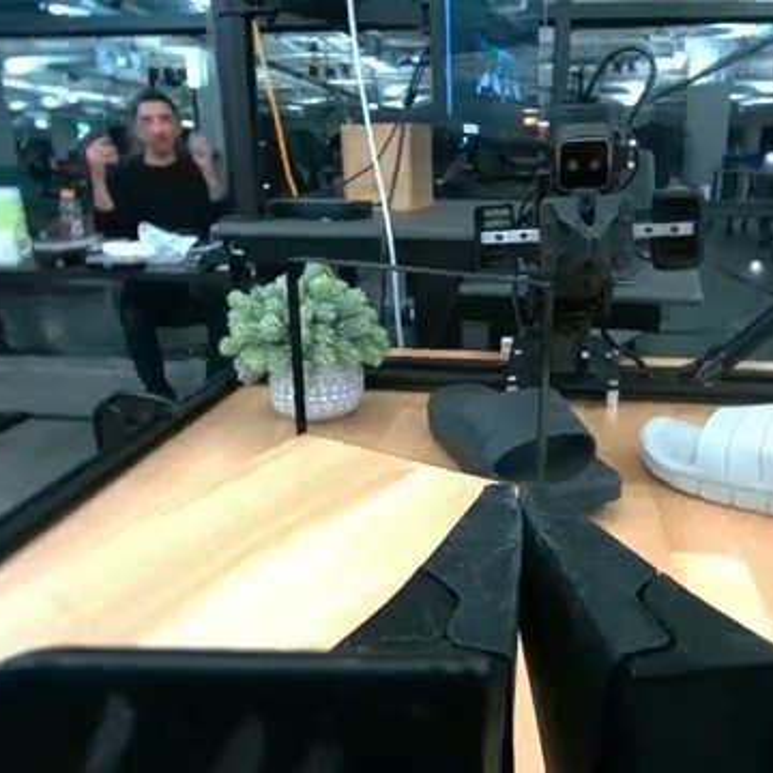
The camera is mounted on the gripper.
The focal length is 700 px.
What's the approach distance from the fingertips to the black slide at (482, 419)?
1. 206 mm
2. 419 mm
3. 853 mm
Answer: 2. 419 mm
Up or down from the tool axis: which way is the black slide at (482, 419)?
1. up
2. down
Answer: 2. down
